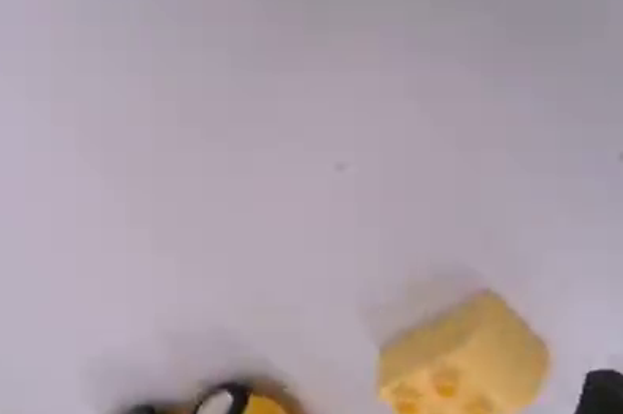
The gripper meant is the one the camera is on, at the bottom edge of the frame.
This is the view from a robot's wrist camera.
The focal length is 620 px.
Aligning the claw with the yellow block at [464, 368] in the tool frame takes 5.6 centimeters to the right and 6.3 centimeters down.
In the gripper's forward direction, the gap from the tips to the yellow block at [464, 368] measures 7.9 centimeters.
